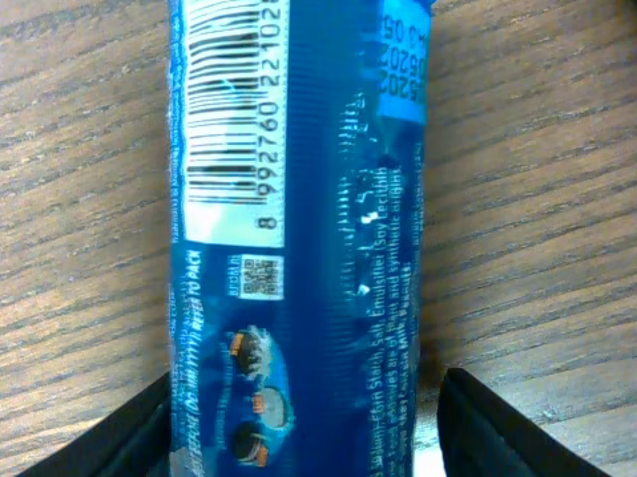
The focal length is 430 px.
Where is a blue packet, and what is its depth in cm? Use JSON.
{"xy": [299, 265], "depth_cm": 5.9}
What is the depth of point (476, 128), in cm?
9.6
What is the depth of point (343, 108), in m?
0.059
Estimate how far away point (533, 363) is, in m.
0.099
